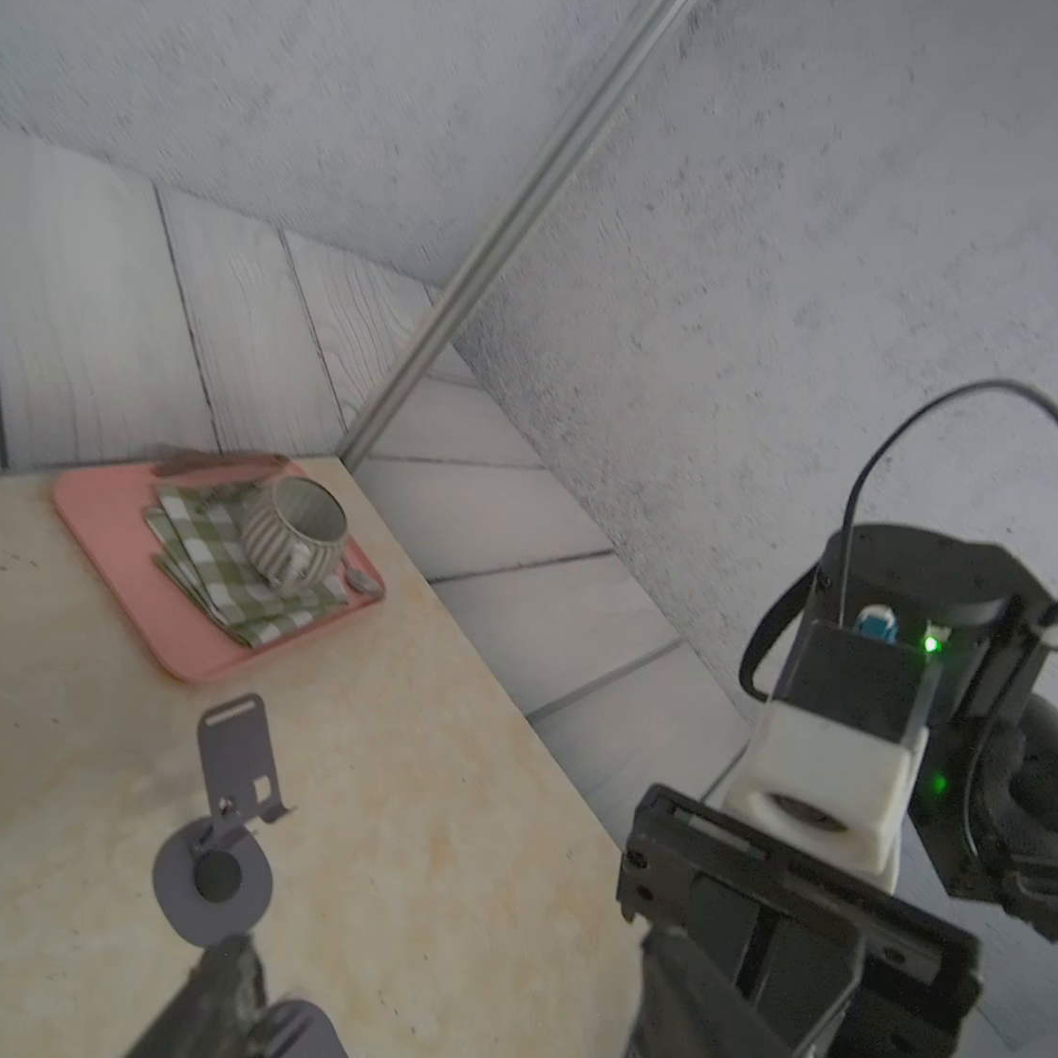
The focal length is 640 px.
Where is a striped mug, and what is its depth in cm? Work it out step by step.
Position in the image: (291, 527)
Edges: (260, 486), (328, 576)
Apparent size = √((328 − 260)² + (576 − 486)²) = 113 px
Physical size ≈ 10.2 cm
Distance from the camera = focal length × physical size ÷ apparent size = 640 × 10.2 ÷ 113 = 57.8 cm
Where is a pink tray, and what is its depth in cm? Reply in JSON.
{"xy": [102, 499], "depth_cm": 57.2}
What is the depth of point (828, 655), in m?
0.157
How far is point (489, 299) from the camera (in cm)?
78.2
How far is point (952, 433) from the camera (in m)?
0.571
